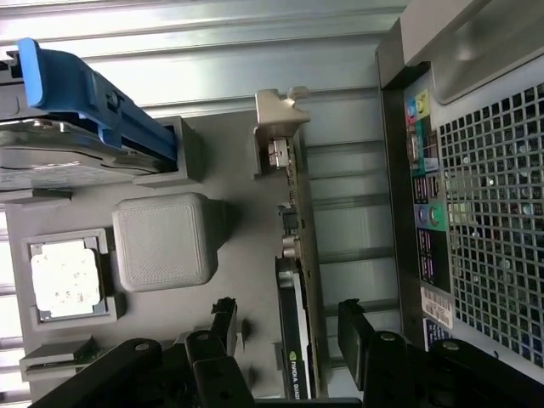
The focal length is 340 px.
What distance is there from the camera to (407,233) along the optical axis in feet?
0.769

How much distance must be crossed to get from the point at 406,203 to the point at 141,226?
0.188 metres

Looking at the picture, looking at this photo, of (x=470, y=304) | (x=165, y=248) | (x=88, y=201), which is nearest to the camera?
(x=165, y=248)

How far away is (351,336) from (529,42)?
128mm

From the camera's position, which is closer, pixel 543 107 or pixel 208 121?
pixel 543 107

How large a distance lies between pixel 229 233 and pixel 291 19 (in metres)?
0.165

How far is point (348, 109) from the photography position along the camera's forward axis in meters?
0.249

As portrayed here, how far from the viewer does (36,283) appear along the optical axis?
0.225 metres

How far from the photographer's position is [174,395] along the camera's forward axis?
0.297 feet

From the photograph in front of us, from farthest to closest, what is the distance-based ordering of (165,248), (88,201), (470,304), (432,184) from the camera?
(88,201)
(432,184)
(470,304)
(165,248)

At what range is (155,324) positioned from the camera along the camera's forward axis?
0.795ft

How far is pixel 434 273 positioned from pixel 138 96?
240mm

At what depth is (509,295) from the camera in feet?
0.490

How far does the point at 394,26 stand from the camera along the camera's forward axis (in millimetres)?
203

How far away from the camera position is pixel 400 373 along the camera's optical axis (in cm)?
8.3

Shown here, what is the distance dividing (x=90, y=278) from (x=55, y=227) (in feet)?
0.158

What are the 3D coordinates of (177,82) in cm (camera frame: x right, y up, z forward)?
(-6.9, 9.3, 24.7)

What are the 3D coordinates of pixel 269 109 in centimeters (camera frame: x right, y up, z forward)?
(0.0, 3.6, 12.3)

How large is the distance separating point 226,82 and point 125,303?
17.8cm

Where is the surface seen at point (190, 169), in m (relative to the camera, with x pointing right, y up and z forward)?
(-0.051, 0.025, 0.213)

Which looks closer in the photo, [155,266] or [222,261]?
[155,266]

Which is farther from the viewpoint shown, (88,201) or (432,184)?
(88,201)

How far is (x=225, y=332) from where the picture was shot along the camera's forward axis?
11.6 centimetres
